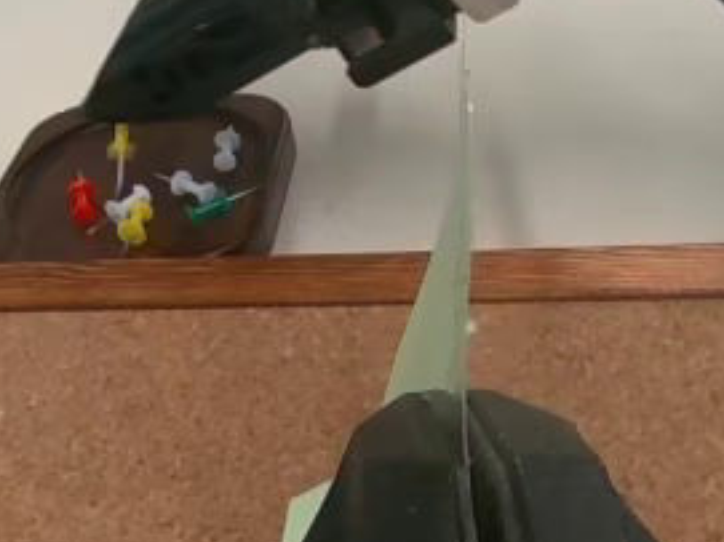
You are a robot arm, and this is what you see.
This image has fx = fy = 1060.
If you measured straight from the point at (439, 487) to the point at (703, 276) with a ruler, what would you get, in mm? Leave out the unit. 192
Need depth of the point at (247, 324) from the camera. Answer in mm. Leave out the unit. 263
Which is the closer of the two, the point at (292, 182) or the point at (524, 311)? point at (524, 311)
